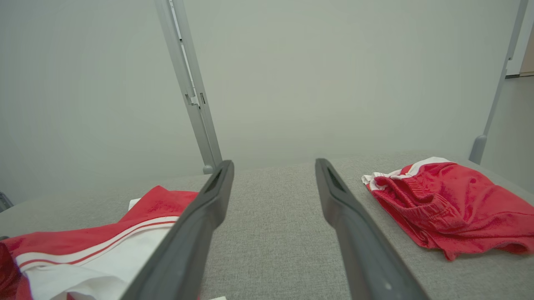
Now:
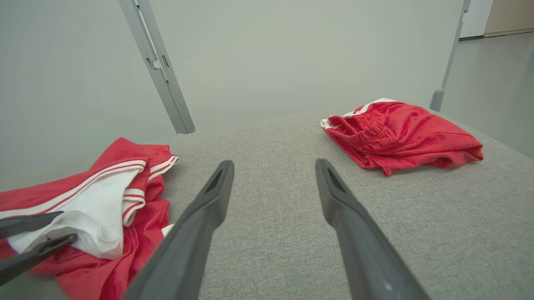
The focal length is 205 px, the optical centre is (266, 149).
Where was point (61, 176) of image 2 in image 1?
[93, 212]
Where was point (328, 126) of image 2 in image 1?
[374, 186]
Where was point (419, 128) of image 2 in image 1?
[483, 203]
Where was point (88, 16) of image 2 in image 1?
[138, 55]
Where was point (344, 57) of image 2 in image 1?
[379, 101]
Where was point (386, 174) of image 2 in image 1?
[449, 258]
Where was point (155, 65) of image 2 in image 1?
[192, 100]
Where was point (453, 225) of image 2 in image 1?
out of view
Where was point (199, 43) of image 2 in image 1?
[236, 84]
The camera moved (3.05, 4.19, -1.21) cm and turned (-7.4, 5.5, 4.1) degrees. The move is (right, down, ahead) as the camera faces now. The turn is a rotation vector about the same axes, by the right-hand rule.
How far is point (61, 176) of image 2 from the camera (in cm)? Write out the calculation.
Same point in image 1: (93, 212)
Lens distortion: too large to triangulate
Estimated depth ≈ 35.9 cm
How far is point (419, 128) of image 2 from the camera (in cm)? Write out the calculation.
Same point in image 1: (483, 203)
Lens distortion: too large to triangulate
Estimated depth ≈ 26.6 cm
